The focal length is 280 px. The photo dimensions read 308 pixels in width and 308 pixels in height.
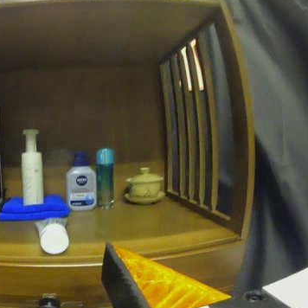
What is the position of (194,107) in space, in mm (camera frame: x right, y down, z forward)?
(81, -98, 540)

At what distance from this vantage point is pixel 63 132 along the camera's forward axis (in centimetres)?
64.1

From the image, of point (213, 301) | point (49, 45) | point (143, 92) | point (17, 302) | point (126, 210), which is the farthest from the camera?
point (143, 92)

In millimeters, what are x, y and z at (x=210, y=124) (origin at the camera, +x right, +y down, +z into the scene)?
(100, -56, 486)

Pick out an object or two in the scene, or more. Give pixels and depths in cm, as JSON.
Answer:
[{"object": "small blue-capped bottle", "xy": [81, 183], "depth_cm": 54.8}, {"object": "white pump bottle", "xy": [32, 169], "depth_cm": 51.9}, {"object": "lidded cup", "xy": [145, 186], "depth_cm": 60.5}, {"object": "white tube", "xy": [52, 236], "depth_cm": 32.3}]

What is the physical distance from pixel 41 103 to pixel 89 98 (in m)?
0.12

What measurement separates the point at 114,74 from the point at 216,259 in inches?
20.85

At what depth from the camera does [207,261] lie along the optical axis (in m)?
0.38

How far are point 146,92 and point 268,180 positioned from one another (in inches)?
30.64

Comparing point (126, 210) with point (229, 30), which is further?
point (126, 210)

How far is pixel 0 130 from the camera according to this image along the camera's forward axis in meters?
0.59

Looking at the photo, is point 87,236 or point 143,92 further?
point 143,92

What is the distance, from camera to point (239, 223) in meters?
0.41

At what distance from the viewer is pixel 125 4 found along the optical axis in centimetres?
36.4

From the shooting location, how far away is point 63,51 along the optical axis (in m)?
0.52

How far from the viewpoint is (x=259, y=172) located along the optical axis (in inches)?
47.82

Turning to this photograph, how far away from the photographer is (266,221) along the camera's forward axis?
1.18 m

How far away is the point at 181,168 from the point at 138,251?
0.963 ft
